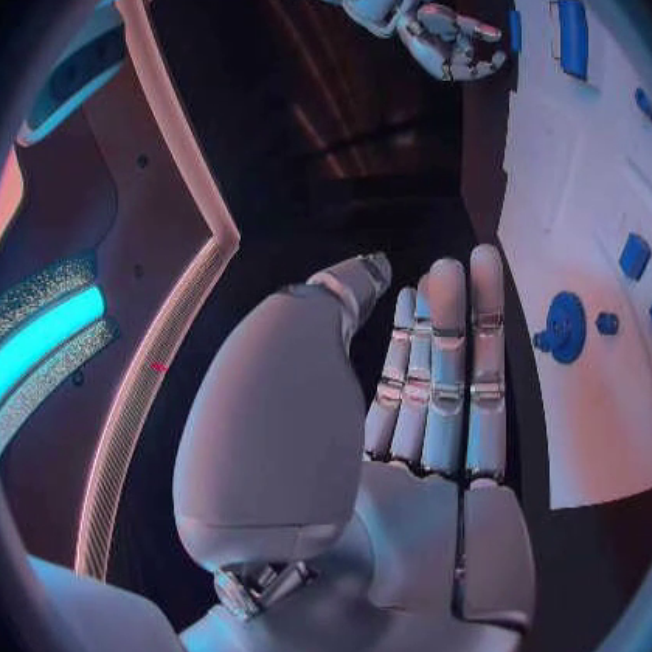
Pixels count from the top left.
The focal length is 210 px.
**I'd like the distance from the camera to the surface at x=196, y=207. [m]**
1.55 meters

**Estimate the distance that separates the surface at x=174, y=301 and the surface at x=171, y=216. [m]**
0.58 meters

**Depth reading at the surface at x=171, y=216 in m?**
1.42 meters

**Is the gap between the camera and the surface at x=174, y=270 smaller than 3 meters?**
Yep

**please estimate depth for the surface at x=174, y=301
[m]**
1.44 meters

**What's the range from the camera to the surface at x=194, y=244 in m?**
1.56 meters

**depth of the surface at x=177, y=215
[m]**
1.45 meters

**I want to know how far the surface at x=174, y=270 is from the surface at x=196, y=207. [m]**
0.48 meters

